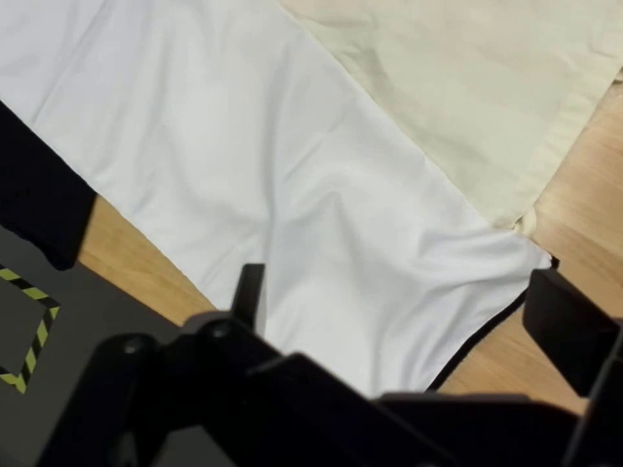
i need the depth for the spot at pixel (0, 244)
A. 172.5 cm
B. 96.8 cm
A.
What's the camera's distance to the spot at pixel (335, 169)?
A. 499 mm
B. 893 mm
A.
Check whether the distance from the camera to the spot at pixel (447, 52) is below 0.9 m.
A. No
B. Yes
B.
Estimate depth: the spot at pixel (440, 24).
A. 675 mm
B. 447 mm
B.
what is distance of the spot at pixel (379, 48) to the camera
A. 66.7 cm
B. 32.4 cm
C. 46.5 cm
C.
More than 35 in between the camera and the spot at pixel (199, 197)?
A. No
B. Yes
A.
